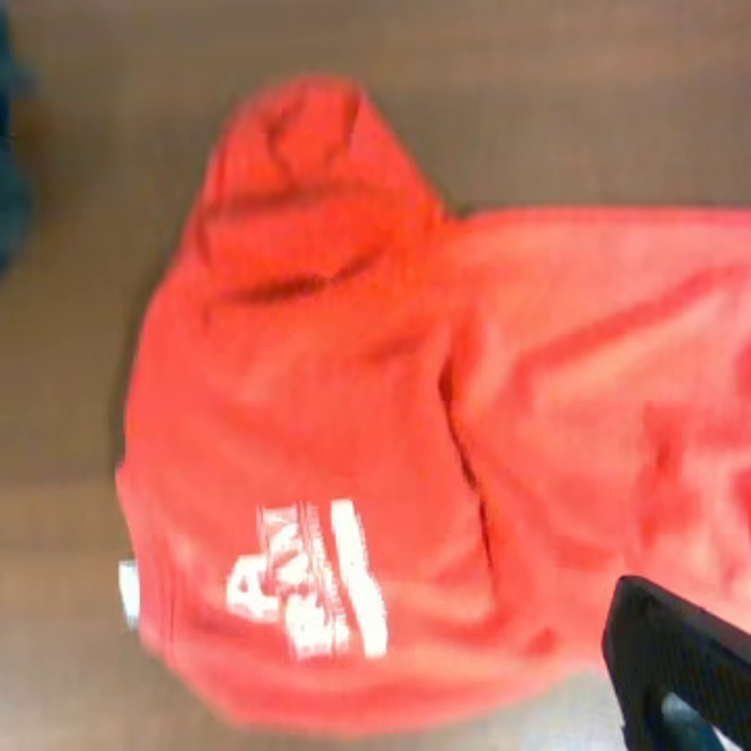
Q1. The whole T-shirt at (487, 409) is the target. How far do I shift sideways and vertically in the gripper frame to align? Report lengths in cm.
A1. The gripper should go 14.6 cm to the right and 16.3 cm down.

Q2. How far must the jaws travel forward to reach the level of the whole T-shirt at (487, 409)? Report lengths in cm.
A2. 35.5 cm from the fingertips.

